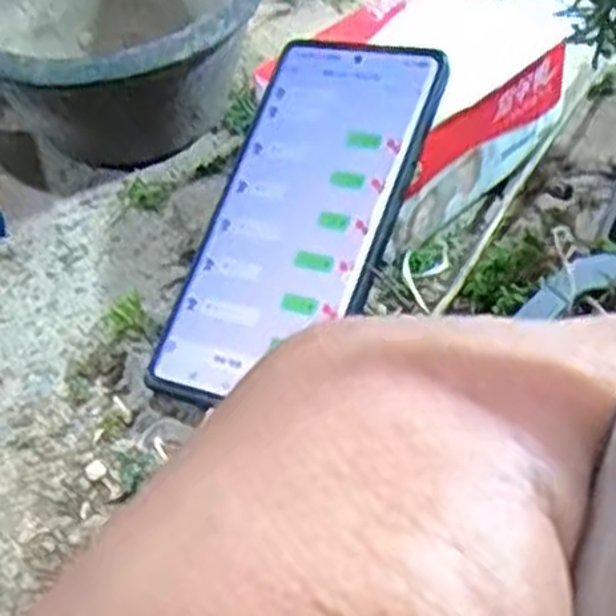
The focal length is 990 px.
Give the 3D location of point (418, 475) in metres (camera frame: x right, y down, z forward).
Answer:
(0.009, 0.013, 0.078)

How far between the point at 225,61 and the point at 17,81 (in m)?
0.099

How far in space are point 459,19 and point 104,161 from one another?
183 millimetres

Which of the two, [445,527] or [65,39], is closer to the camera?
[445,527]

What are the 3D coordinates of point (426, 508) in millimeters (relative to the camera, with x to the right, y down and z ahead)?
(9, 15, 76)

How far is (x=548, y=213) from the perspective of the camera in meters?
0.477

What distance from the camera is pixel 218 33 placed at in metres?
0.462

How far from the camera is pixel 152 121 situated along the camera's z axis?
1.556 ft

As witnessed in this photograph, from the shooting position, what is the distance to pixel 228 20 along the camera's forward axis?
1.538 feet

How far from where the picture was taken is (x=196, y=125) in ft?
1.644

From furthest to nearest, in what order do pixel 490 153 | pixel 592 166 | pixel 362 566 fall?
pixel 592 166 → pixel 490 153 → pixel 362 566

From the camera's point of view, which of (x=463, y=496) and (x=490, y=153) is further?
(x=490, y=153)

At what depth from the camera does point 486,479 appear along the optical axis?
3.17 inches

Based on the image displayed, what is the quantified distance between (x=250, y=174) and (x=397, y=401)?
34.1 centimetres

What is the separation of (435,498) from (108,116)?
412 mm

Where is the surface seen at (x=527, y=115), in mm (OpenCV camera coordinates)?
(99, -87, 459)

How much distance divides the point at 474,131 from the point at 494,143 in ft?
0.069

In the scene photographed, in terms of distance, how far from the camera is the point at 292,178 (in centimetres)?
41.1

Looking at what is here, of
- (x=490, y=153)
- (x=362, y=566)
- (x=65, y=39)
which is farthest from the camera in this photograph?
(x=65, y=39)

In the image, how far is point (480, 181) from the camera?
0.460 meters

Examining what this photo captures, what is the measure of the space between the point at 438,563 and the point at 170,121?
0.430 m

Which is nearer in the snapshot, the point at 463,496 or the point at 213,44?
the point at 463,496

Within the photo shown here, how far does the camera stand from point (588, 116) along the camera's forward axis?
521 millimetres
